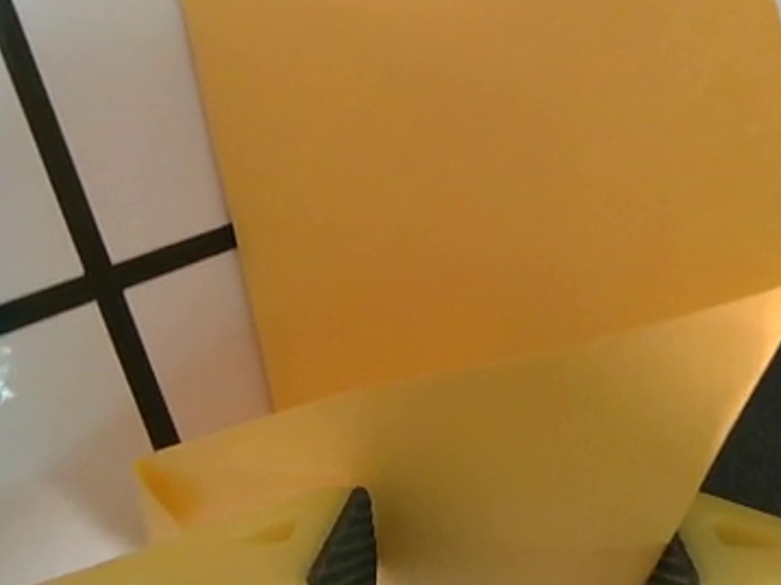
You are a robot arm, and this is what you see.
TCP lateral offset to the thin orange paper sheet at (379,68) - left: 1.6 cm
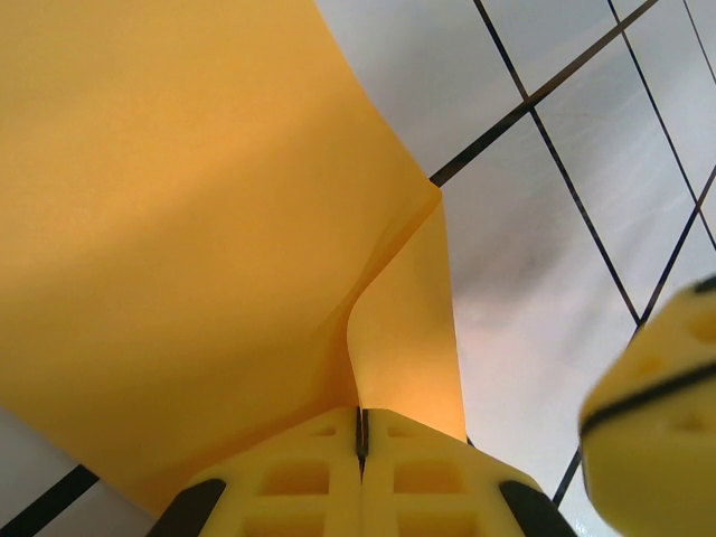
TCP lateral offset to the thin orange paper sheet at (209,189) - left: 3.1 cm
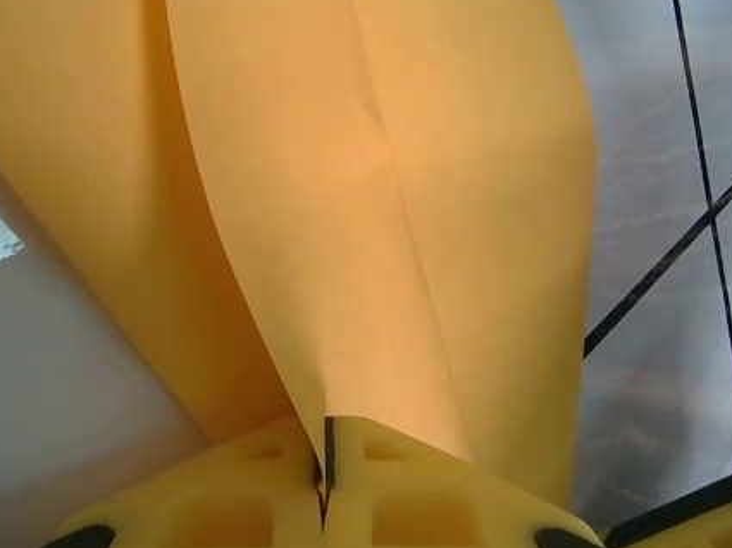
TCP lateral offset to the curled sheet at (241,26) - left: 1.1 cm
